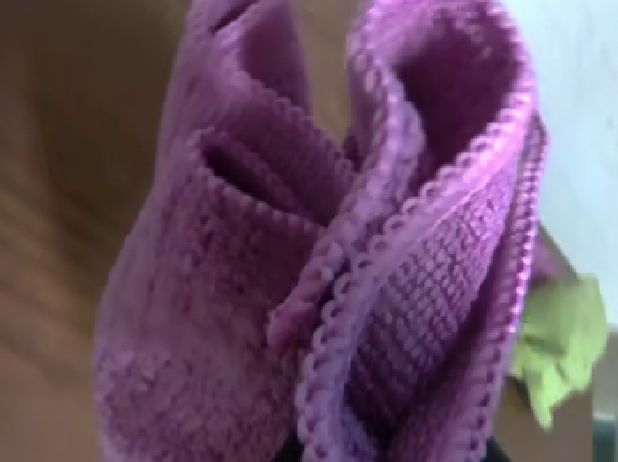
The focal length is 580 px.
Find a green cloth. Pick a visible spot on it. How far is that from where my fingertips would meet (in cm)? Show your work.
Where the fingertips would meet: at (373, 364), depth ≈ 9.5 cm
Green cloth: at (564, 327), depth ≈ 61.3 cm
Forward = object depth - fingertip depth = 61.3 - 9.5 = 51.8 cm
Right of the fingertips ≈ 19.9 cm
Down from the fingertips ≈ 14.3 cm
Total distance = sqrt(forward^2 + right^2 + down^2) = sqrt(51.8^2 + 19.9^2 + 14.3^2) = 57.3 cm
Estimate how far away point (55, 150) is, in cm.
25.2
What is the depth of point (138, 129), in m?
0.290
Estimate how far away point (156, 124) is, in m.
0.297
